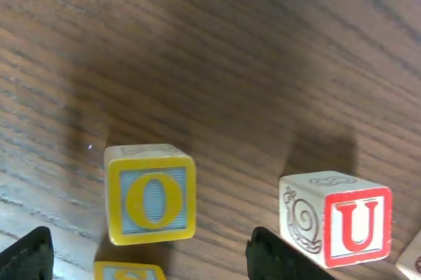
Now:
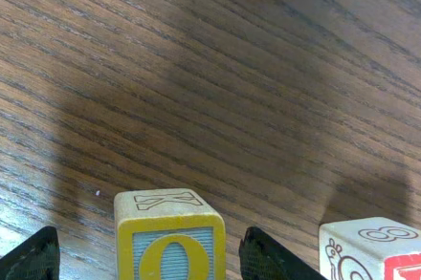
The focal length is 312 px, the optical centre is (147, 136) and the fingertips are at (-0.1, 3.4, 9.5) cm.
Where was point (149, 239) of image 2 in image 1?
[134, 177]
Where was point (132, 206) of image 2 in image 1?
[120, 153]
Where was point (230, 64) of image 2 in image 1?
[204, 38]
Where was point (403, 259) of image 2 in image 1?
[339, 196]
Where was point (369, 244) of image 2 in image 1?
[316, 187]
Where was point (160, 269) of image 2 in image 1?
[143, 201]
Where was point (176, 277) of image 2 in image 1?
[156, 208]
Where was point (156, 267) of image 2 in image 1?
[139, 199]
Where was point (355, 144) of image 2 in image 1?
[311, 109]
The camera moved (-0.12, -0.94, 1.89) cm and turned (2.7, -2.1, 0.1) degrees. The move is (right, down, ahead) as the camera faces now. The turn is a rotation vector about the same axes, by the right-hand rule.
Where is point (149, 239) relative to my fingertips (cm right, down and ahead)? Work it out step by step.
In image 1: (134, 177)
Lens distortion: small
Corrected for the turn = (134, 177) rotated by (-2.7, 2.1, -0.1) degrees = (145, 192)
Disparity in y = 192 - 239 = -47 px
Pixels from centre = 192 - 136 = 56 px
Depth = (focal length · move down - pixels from centre · move ahead) / disparity = (312 · (-0.94) - 56 · 1.89) / (-47) = (-293.28 - 105.84) / (-47) = -399.12 / (-47) = 8.5 cm
Right of the camera = (x - centre x) · depth / focal length = (149 - 147) · 8.5 / 312 = 0.1 cm
Down from the camera = (y - centre y) · depth / focal length = (239 - 136) · 8.5 / 312 = 2.8 cm
Offset = (right, down, depth) - fingertips = (0.1, 2.8, 8.5) - (-0.1, 3.4, 9.5) = (0.2, -0.6, -1.0) cm
Between the fingers? yes
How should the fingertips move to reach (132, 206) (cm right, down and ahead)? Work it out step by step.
In image 1: (120, 153)
Lens distortion: small
Corrected for the turn = (120, 153) rotated by (-2.7, 2.1, -0.1) degrees = (131, 168)
Disparity in y = 168 - 206 = -38 px
Pixels from centre = 168 - 136 = 32 px
Depth = (focal length · move down - pixels from centre · move ahead) / disparity = (312 · (-0.94) - 32 · 1.89) / (-38) = (-293.28 - 60.48) / (-38) = -353.76 / (-38) = 9.3 cm
Right of the camera = (x - centre x) · depth / focal length = (132 - 147) · 9.3 / 312 = -0.4 cm
Down from the camera = (y - centre y) · depth / focal length = (206 - 136) · 9.3 / 312 = 2.1 cm
Offset = (right, down, depth) - fingertips = (-0.4, 2.1, 9.3) - (-0.1, 3.4, 9.5) = (-0.3, -1.3, -0.2) cm
Between the fingers? maybe
